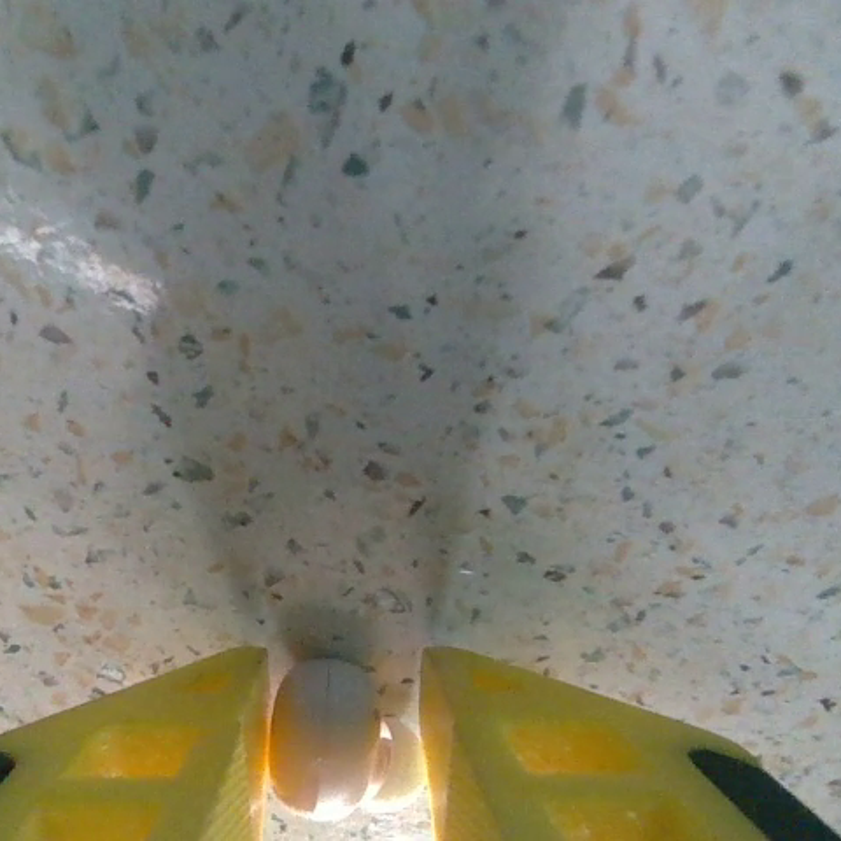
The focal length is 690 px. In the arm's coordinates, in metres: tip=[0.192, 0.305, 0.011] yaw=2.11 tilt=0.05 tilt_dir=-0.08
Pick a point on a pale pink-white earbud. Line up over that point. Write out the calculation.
Pale pink-white earbud: at (323, 733)
Where the gripper would land: (345, 682)
Offset right in the image ~ -0.004 m
Offset up in the image ~ 0.000 m
Image right, in the arm's axes = (cos(yaw), sin(yaw)) = (cos(2.11), sin(2.11)) = (-0.513, 0.858)
Image up, in the arm's axes = (-sin(yaw), cos(yaw)) = (-0.858, -0.513)
Move = offset right * image right + offset up * image up = -0.004 * (-0.513, 0.858) + 0.000 * (-0.858, -0.513) = (0.002, -0.003) m
Target = tip + move = (0.192, 0.305) + (0.002, -0.003) = (0.194, 0.302) m
Length of the move = sqrt(0.002**2 + (-0.003)**2) = 0.004 m
Lined up already (within 0.02 m)? 0.004 < 0.02, so yes
